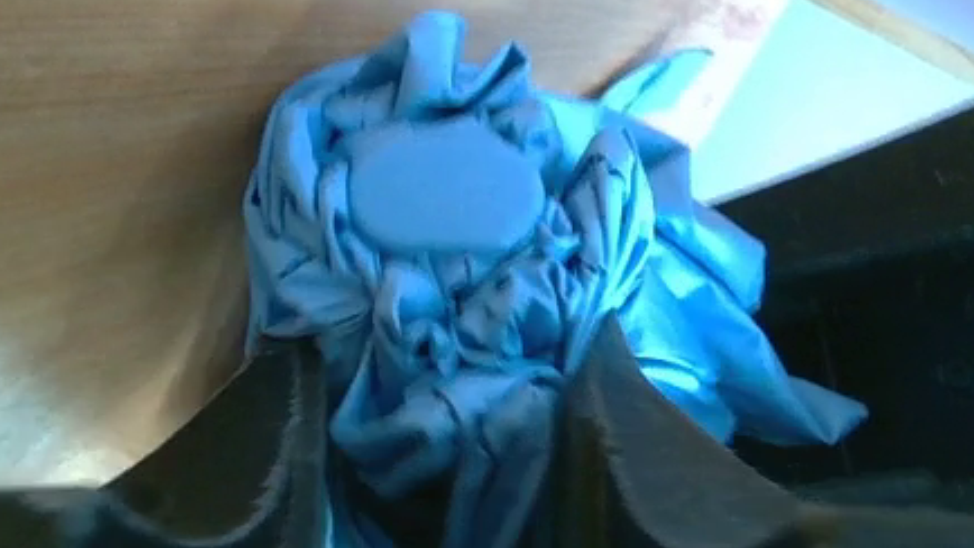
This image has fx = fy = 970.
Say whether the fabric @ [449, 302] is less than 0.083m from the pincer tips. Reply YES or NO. YES.
